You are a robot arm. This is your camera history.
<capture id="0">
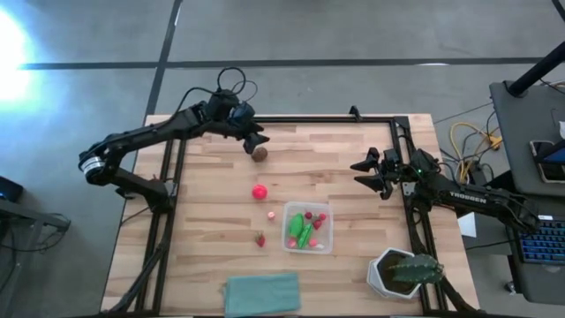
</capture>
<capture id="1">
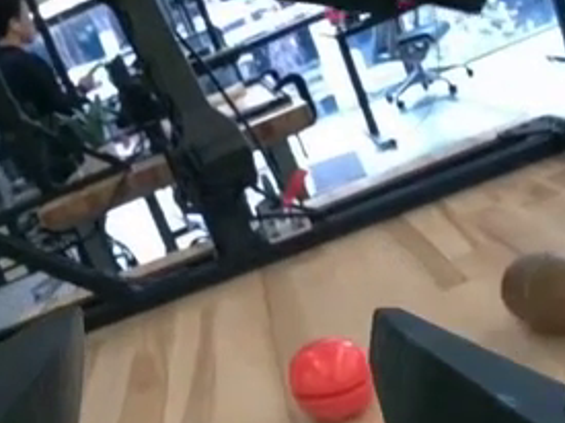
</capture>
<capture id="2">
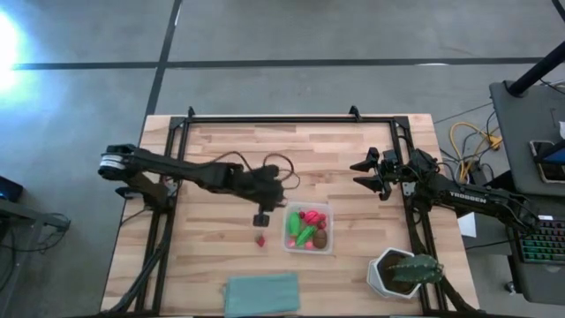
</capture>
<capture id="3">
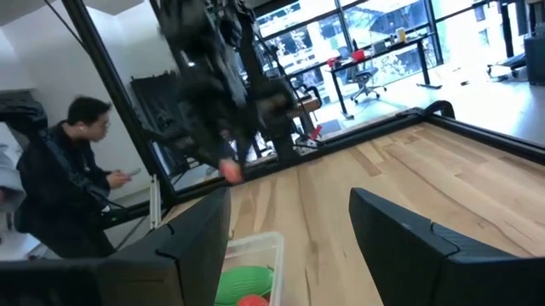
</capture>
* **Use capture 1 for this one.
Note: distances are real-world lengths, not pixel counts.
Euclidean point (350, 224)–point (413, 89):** 3.265 m
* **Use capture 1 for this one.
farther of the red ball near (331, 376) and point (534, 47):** point (534, 47)
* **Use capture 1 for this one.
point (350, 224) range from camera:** 0.745 m
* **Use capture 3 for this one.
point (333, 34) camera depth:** 3.616 m
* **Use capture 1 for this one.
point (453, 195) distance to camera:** 0.735 m
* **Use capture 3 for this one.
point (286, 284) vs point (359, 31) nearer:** point (286, 284)
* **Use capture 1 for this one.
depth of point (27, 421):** 0.070 m
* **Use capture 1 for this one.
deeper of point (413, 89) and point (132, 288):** point (413, 89)
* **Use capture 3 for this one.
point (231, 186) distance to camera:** 0.764 m
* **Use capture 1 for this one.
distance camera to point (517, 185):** 0.699 m
